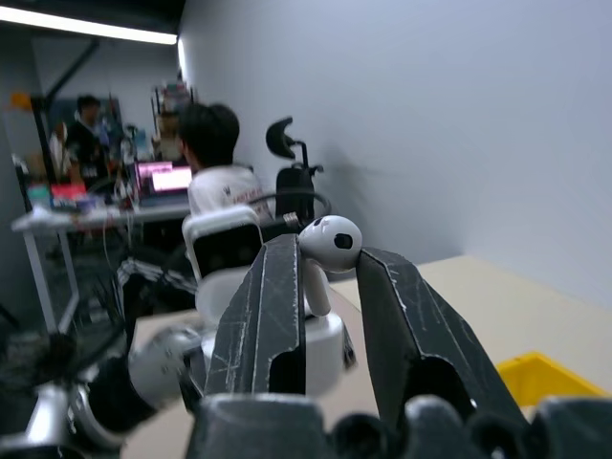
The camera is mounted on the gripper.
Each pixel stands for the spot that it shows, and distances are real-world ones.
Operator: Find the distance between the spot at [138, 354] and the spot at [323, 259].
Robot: 25.1 centimetres
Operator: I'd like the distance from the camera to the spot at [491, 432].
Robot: 5.0 centimetres
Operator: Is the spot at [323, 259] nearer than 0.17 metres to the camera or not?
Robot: yes
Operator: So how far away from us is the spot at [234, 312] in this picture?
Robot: 6.7 centimetres
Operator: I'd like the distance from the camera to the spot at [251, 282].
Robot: 7.3 centimetres
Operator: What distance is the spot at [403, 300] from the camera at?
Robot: 6.9 centimetres
